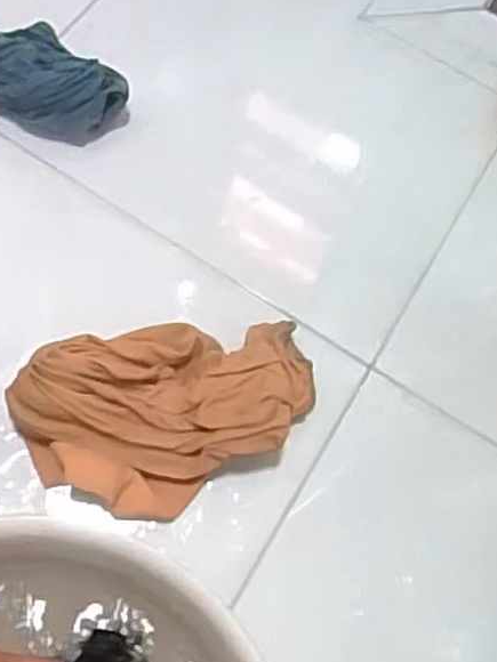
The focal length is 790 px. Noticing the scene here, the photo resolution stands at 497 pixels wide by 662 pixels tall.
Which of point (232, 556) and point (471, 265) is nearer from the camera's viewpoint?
point (232, 556)

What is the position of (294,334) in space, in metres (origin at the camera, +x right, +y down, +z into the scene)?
(0.036, 0.002, 0.632)

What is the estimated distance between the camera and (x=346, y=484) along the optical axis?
63.2 cm

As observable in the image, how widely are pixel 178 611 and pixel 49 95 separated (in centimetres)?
42.2

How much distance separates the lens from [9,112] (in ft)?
2.212

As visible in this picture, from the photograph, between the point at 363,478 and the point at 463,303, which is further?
the point at 463,303

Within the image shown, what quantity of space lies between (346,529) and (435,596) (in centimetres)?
7.9

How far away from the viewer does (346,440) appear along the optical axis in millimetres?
638

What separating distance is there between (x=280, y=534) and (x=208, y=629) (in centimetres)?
16.6

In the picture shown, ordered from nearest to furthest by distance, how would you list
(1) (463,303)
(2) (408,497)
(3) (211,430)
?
(3) (211,430) < (2) (408,497) < (1) (463,303)

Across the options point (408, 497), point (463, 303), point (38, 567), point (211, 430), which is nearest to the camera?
point (38, 567)

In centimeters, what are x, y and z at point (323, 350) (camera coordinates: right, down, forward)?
(6.0, 1.5, 64.5)

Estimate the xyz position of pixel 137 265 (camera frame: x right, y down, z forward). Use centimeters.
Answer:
(-9.3, -5.6, 65.6)

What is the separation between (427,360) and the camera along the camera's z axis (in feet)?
2.400

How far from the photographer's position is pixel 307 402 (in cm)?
61.6

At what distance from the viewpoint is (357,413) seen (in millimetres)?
641

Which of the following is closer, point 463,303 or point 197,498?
point 197,498

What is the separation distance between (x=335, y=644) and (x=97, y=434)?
231mm

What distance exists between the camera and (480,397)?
70.4cm

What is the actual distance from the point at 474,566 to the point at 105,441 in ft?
0.959

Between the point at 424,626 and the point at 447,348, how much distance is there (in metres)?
0.239

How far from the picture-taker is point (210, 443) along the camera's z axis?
0.560 m

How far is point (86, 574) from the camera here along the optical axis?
0.480 metres
